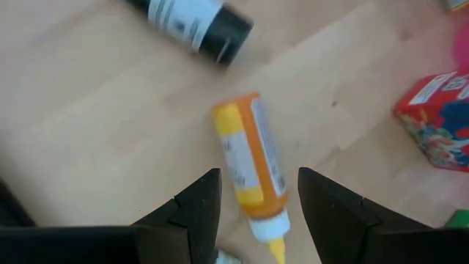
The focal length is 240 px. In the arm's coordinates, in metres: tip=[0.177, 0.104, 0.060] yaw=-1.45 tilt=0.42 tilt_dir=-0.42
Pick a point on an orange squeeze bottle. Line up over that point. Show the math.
Orange squeeze bottle: at (251, 165)
Spot straight below the gripper: (241, 167)
Gap right in the picture ≈ 0.005 m
Gap up in the picture ≈ 0.001 m
Picture right, in the arm's axes = (cos(yaw), sin(yaw)) = (cos(-1.45), sin(-1.45)) = (0.121, -0.993)
Picture up, in the arm's axes = (-sin(yaw), cos(yaw)) = (0.993, 0.121)
Move = gap right × picture right + gap up × picture up = 0.005 × (0.121, -0.993) + 0.001 × (0.993, 0.121) = (0.002, -0.005) m
Target = tip + move = (0.177, 0.104) + (0.002, -0.005) = (0.179, 0.099) m
Length of the move = √(0.002² + (-0.005)²) = 0.005 m
Lined up before the move (within 0.02 m)? 0.005 < 0.02, so yes
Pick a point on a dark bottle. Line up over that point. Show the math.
Dark bottle: at (192, 20)
Spot straight below the gripper: (241, 167)
Gap right in the picture ≈ -0.029 m
Gap up in the picture ≈ 0.084 m
Picture right, in the arm's axes = (cos(yaw), sin(yaw)) = (cos(-1.45), sin(-1.45)) = (0.121, -0.993)
Picture up, in the arm's axes = (-sin(yaw), cos(yaw)) = (0.993, 0.121)
Move = gap right × picture right + gap up × picture up = -0.029 × (0.121, -0.993) + 0.084 × (0.993, 0.121) = (0.080, 0.039) m
Target = tip + move = (0.177, 0.104) + (0.080, 0.039) = (0.257, 0.143) m
Length of the move = √(0.080² + 0.039²) = 0.089 m
Lined up before the move (within 0.02 m)? 0.089 ≥ 0.02, so no
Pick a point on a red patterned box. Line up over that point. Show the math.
Red patterned box: at (438, 119)
Spot straight below the gripper: (241, 167)
Gap right in the picture ≈ 0.141 m
Gap up in the picture ≈ 0.029 m
Picture right, in the arm's axes = (cos(yaw), sin(yaw)) = (cos(-1.45), sin(-1.45)) = (0.121, -0.993)
Picture up, in the arm's axes = (-sin(yaw), cos(yaw)) = (0.993, 0.121)
Move = gap right × picture right + gap up × picture up = 0.141 × (0.121, -0.993) + 0.029 × (0.993, 0.121) = (0.046, -0.137) m
Target = tip + move = (0.177, 0.104) + (0.046, -0.137) = (0.223, -0.033) m
Length of the move = √(0.046² + (-0.137)²) = 0.145 m
Lined up before the move (within 0.02 m)? 0.145 ≥ 0.02, so no
